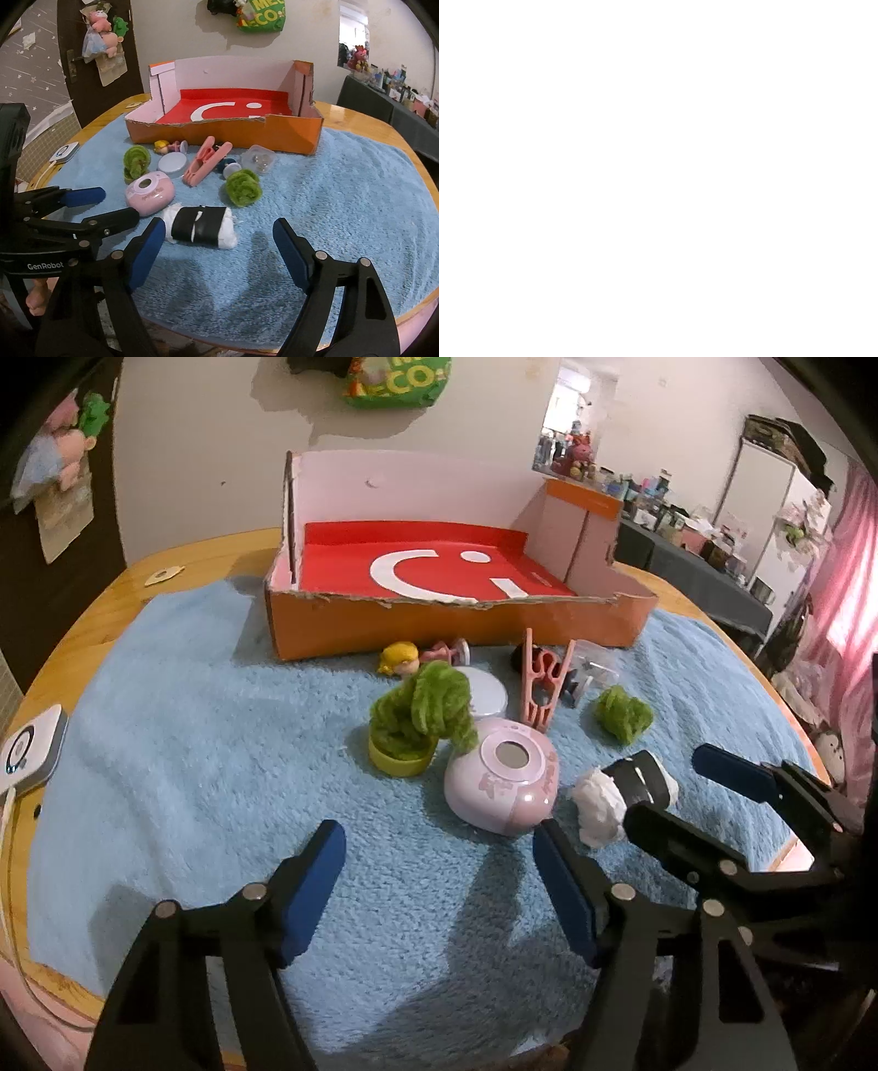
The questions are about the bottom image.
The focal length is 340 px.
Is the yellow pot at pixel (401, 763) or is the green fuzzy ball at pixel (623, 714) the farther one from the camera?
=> green fuzzy ball
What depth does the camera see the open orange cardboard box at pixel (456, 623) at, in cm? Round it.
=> 18
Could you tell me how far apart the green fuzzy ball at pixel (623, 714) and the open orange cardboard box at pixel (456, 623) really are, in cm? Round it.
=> 11
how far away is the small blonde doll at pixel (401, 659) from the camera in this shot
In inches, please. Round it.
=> 7
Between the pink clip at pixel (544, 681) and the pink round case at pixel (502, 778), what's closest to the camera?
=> pink round case
